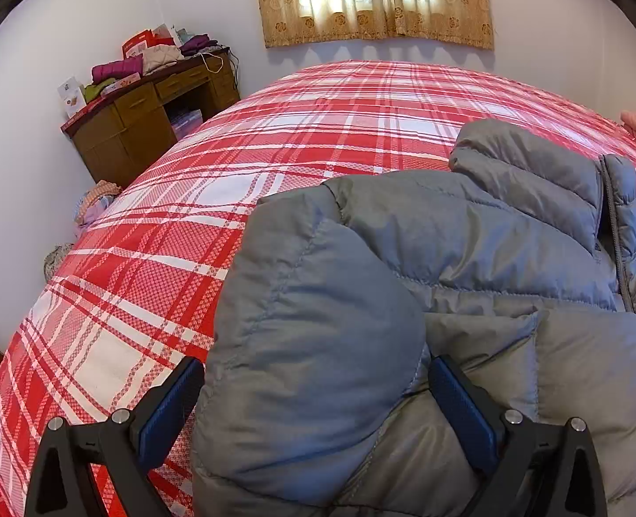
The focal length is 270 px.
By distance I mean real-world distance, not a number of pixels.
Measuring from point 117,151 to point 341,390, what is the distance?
1565 mm

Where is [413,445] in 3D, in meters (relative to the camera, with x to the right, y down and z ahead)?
(0.032, 0.060, 0.069)

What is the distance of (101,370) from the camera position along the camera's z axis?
0.371 ft

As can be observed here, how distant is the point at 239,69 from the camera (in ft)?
5.52

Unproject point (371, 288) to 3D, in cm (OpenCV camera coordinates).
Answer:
(1.7, 1.0, 8.6)

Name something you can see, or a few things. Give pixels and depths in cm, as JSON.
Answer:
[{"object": "wooden desk", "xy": [144, 111], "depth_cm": 106.1}, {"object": "grey puffer jacket", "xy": [466, 249], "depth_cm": 10.3}, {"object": "red plaid bed", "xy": [312, 121], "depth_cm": 31.7}]

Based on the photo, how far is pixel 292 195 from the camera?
10.7cm

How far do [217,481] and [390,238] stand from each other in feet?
0.36

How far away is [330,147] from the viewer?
0.830 feet

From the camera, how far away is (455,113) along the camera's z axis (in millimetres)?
320

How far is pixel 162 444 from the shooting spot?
59 mm

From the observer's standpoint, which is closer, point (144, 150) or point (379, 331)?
point (379, 331)

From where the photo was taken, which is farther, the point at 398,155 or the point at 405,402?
the point at 398,155

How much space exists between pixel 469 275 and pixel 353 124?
0.26 meters

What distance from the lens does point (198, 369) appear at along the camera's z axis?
0.10 metres

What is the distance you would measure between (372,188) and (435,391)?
0.10 m

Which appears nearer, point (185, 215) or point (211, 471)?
point (211, 471)

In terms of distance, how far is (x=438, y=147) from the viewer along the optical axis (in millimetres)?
239
